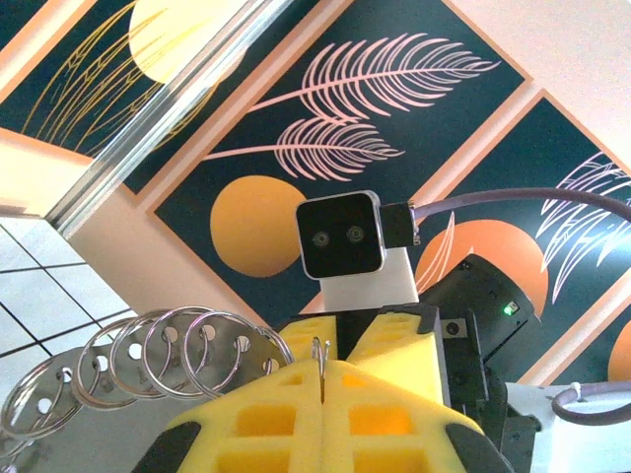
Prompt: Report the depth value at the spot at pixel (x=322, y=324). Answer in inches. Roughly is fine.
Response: 7 in

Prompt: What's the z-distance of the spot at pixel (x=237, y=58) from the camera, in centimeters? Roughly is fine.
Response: 67 cm

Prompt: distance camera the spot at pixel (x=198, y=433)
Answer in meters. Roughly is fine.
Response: 0.06 m

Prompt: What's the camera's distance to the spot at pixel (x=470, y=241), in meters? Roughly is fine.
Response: 0.67 m

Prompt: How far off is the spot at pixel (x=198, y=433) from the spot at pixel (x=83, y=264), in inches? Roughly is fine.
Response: 25 in

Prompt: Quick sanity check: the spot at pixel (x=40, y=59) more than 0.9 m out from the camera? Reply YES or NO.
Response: NO

